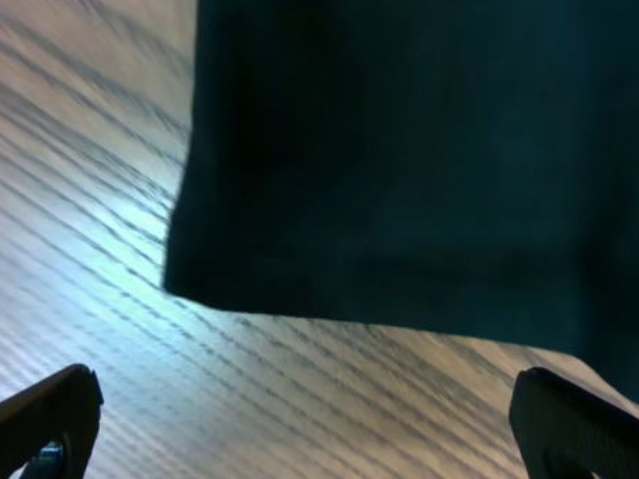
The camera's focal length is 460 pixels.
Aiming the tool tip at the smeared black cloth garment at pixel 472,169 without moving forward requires 4 cm right and 4 cm up.
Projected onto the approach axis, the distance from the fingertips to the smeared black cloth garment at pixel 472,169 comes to 4 cm.
